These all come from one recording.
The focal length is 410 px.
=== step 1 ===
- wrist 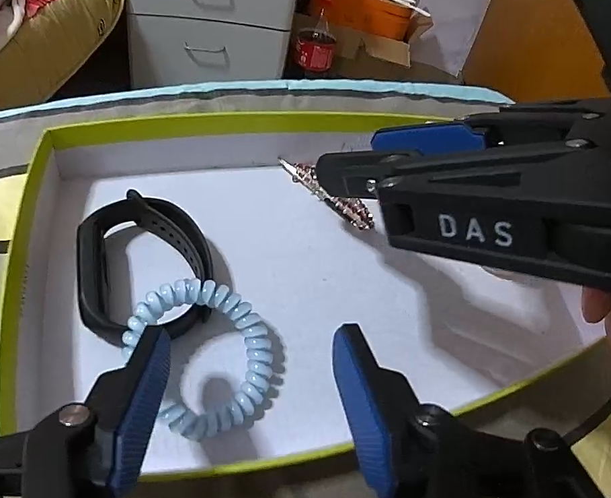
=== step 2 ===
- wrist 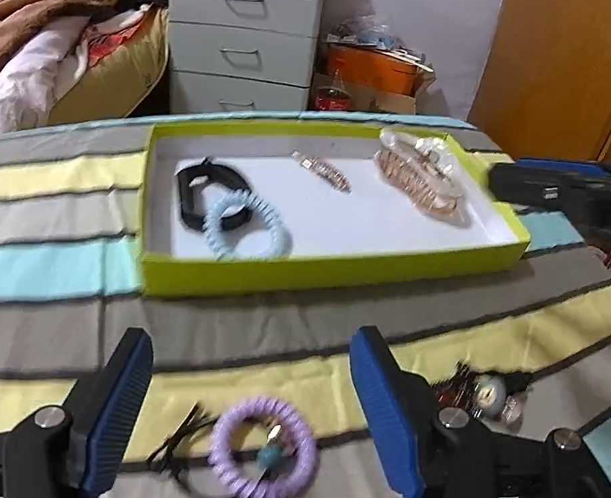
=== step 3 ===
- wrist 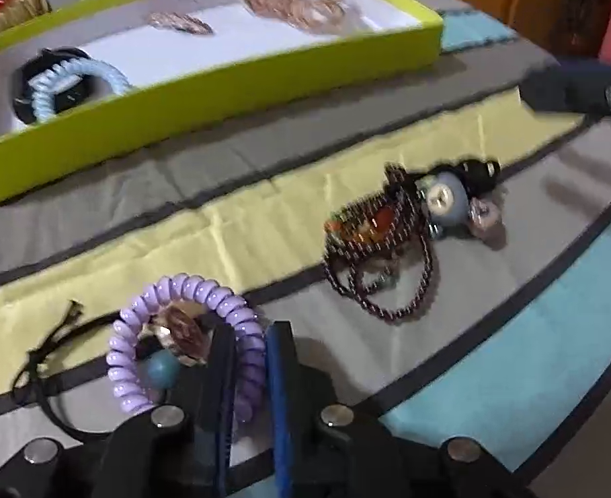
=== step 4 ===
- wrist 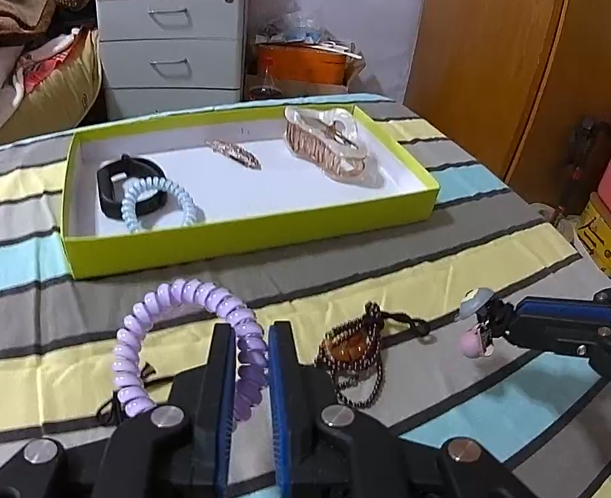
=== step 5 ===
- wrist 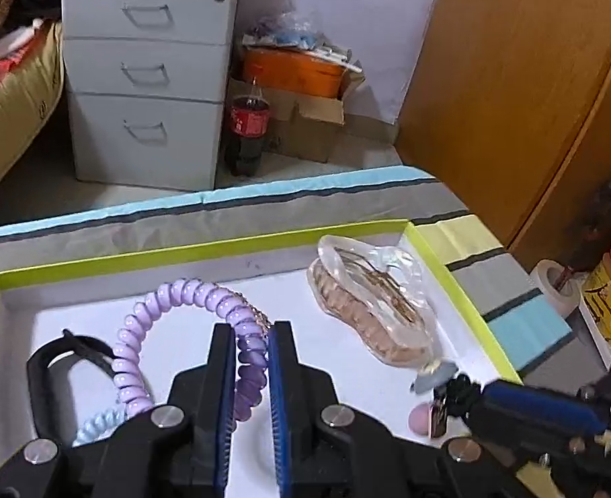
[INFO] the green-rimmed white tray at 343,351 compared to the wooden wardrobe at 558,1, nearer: the green-rimmed white tray
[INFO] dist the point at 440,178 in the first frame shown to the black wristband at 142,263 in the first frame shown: 12.5 centimeters
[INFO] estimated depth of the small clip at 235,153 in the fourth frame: 35.9 centimeters
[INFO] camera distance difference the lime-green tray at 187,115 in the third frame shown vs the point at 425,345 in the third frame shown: 4.4 centimeters
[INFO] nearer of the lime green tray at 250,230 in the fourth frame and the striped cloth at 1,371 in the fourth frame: the striped cloth
